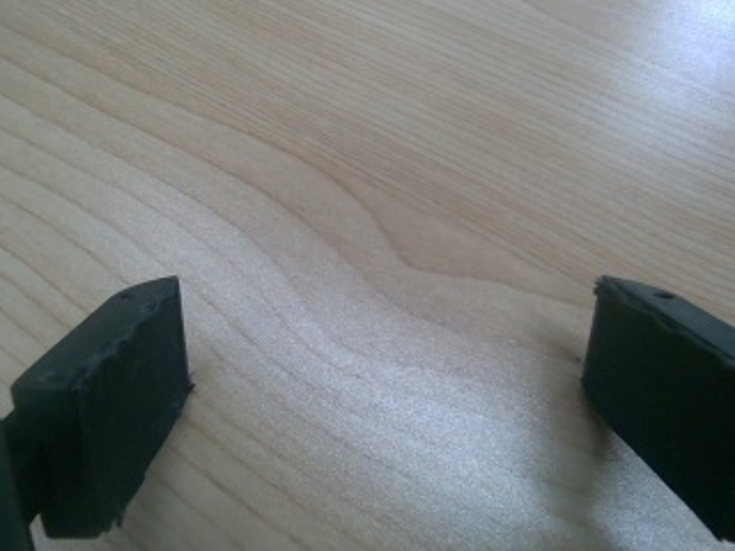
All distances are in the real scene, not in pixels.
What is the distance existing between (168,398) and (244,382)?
2.2cm

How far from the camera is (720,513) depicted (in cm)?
6.5

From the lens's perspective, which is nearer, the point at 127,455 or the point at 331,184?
the point at 127,455

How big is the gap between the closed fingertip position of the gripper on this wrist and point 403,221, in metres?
0.022

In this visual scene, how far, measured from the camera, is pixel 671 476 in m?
0.073

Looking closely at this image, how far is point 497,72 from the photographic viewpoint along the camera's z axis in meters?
0.147

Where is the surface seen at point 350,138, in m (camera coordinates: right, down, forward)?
(-0.005, -0.036, 0.133)

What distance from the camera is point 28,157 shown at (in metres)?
0.126

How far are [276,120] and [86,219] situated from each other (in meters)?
0.055

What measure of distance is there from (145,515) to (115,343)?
4.3cm

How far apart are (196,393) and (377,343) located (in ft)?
0.127

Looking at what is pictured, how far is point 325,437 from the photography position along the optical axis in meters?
0.097

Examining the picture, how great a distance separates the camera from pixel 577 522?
0.306 feet

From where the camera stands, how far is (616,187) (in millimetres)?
129

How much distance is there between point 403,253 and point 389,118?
4.3 cm

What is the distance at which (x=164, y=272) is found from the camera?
112 mm

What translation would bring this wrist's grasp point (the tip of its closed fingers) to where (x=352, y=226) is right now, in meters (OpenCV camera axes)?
(-0.007, -0.018, 0.007)

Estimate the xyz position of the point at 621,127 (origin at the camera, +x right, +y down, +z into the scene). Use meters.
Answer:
(0.069, -0.040, 0.139)

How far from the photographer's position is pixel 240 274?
11.3 centimetres

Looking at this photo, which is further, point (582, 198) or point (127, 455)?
point (582, 198)

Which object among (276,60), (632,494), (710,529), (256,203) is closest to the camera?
(710,529)

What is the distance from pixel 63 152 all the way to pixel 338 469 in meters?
0.107

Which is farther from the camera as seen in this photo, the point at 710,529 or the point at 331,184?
the point at 331,184

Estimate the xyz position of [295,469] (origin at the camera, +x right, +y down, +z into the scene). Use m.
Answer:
(-0.014, 0.037, 0.094)

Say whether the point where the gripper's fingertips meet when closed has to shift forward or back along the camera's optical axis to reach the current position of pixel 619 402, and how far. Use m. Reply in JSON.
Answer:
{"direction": "back", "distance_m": 0.030}

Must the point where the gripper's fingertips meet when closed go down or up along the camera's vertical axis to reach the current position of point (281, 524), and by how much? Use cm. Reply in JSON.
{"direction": "down", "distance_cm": 3.9}

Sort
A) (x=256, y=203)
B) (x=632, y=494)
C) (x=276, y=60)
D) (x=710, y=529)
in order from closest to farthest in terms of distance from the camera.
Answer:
(x=710, y=529)
(x=632, y=494)
(x=256, y=203)
(x=276, y=60)
